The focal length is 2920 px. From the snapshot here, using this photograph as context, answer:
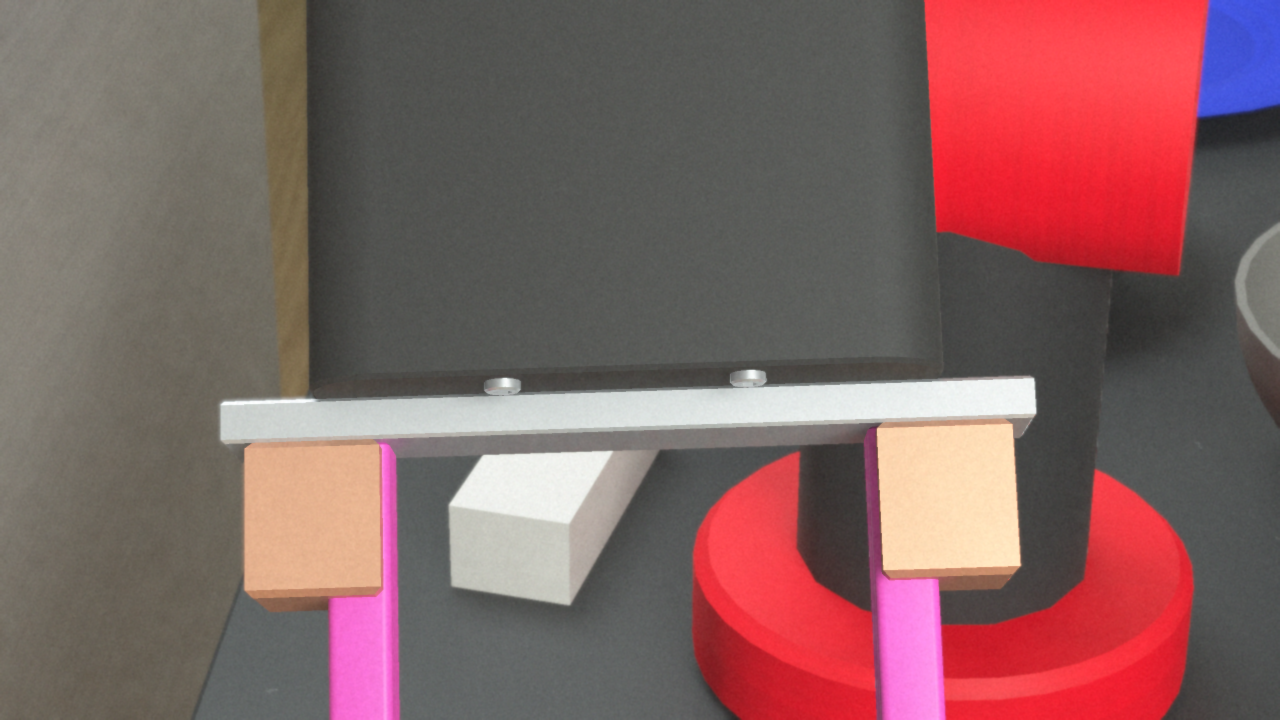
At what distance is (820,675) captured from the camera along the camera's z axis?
77.6 cm

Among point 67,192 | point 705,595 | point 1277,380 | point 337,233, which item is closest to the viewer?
point 337,233

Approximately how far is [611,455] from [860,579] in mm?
120

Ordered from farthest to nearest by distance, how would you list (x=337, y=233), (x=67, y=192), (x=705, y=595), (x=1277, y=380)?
(x=67, y=192)
(x=1277, y=380)
(x=705, y=595)
(x=337, y=233)

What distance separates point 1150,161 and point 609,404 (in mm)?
323

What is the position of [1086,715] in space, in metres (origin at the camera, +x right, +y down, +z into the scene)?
(0.119, 0.095, 0.779)

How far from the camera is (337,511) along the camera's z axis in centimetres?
40.9

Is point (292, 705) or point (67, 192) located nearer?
point (292, 705)

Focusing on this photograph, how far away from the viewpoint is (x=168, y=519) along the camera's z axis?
1.378 meters

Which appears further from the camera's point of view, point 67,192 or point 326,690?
point 67,192

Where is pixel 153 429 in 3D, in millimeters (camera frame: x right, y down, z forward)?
(-223, 32, 1339)

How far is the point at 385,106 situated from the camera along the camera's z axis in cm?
40.7

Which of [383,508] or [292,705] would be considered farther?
[292,705]

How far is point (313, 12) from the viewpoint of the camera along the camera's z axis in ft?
1.360

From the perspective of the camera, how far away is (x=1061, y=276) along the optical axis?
0.749 metres

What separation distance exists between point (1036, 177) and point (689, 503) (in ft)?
0.775

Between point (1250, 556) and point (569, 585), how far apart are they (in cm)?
20.9

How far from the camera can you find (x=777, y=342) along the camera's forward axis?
0.399 meters

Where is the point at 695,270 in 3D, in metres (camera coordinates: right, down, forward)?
(0.008, -0.012, 0.401)

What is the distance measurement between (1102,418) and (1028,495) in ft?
0.645

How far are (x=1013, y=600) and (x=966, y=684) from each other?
0.034 m

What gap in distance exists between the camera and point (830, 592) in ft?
2.643

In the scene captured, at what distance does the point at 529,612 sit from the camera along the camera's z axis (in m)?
0.860
